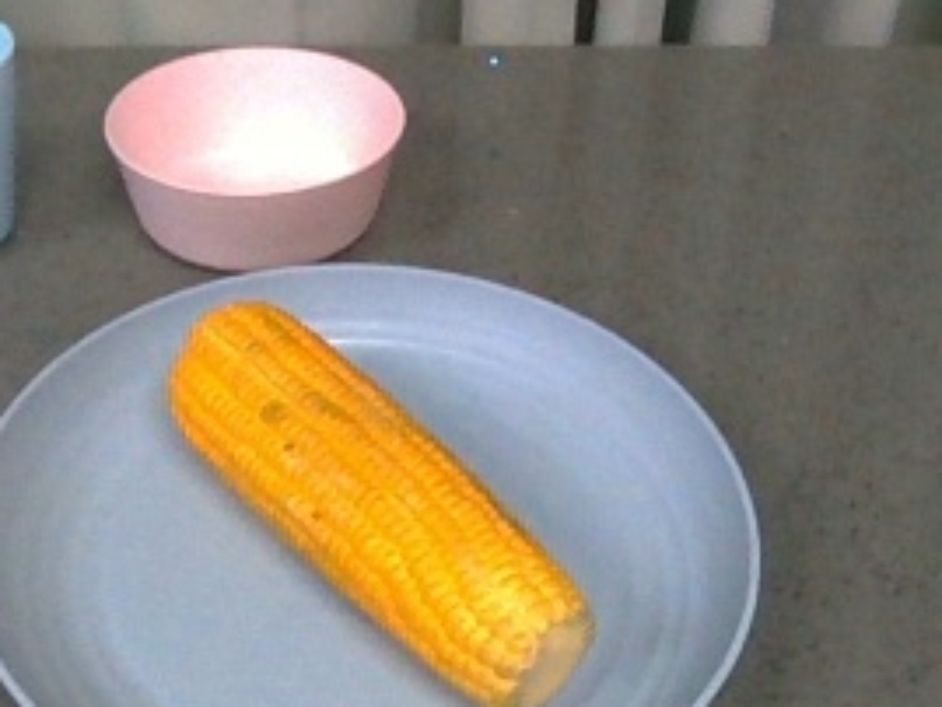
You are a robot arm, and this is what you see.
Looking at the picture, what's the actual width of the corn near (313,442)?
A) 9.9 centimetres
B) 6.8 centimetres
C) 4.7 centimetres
C
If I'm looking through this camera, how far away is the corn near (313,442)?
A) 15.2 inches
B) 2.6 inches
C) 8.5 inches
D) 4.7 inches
A
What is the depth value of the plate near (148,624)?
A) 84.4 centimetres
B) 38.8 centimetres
B
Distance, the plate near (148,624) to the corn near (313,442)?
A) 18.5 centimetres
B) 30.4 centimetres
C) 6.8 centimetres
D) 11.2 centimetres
C
